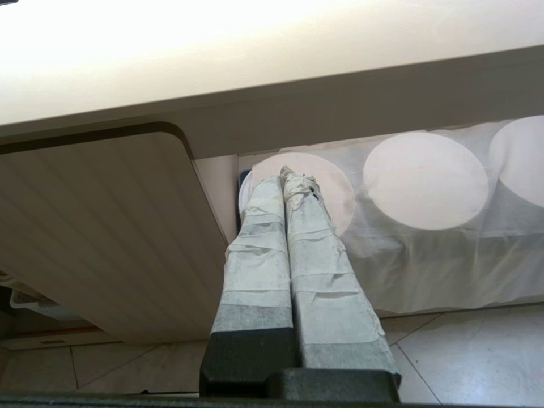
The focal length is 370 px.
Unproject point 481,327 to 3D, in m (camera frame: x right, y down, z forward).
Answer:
(0.610, 0.360, 1.075)

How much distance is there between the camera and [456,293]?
2.906 feet

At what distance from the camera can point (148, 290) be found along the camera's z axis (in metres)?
0.751

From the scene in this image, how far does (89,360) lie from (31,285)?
55.0 cm

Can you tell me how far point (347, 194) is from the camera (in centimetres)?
78.8

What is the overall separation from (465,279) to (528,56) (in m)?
0.584

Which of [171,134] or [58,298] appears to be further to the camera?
[58,298]

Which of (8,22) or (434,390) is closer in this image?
(8,22)

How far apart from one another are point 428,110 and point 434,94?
24mm

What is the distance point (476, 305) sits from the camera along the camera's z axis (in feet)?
3.175

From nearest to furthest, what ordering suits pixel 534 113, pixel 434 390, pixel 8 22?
pixel 534 113 → pixel 8 22 → pixel 434 390

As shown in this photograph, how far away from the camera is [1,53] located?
0.440 meters

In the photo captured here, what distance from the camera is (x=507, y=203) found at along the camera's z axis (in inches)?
29.47

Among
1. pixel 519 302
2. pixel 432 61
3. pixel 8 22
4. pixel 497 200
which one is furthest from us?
pixel 519 302

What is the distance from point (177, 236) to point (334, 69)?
1.173 ft

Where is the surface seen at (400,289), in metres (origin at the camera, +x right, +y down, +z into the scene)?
(0.293, 0.196, 0.837)

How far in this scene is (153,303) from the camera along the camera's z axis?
814 mm

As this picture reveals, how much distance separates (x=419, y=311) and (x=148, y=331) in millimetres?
789

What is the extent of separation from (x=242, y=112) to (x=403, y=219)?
479mm

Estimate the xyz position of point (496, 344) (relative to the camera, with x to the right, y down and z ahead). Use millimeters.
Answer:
(636, 399, 1043)

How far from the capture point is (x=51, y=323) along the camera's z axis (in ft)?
3.580

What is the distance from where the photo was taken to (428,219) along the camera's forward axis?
733 millimetres

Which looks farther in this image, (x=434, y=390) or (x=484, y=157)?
(x=434, y=390)
